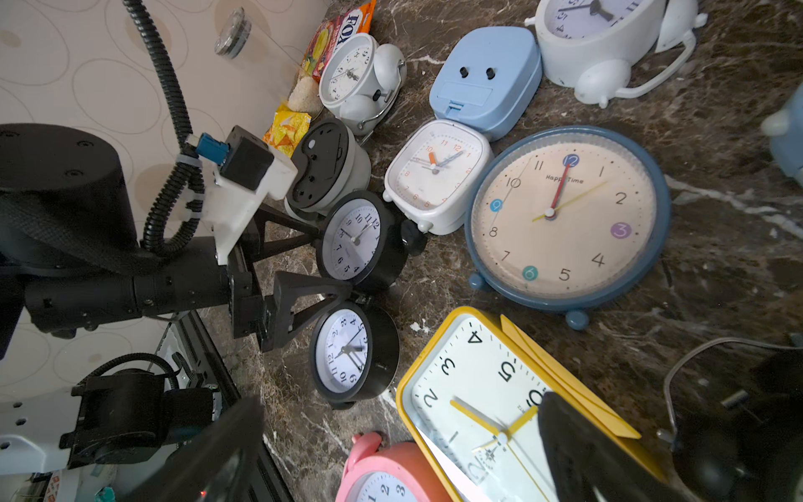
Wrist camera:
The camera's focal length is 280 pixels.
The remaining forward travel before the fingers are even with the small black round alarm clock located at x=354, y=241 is 21cm.
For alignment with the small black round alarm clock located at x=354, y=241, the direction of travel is left.
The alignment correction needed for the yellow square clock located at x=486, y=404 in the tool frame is 6cm to the right and 9cm down.
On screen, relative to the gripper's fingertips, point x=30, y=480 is lower.
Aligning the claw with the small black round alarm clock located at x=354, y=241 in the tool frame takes 5cm to the left and 4cm down.
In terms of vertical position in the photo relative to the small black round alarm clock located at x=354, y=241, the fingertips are further down.
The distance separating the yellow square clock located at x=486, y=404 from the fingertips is 12cm.
